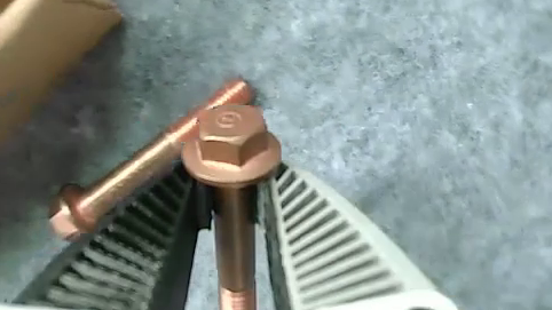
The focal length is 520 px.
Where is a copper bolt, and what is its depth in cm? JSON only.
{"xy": [78, 207], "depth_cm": 15.8}
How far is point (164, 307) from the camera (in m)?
0.092
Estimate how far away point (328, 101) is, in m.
0.160
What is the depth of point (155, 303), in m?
0.086
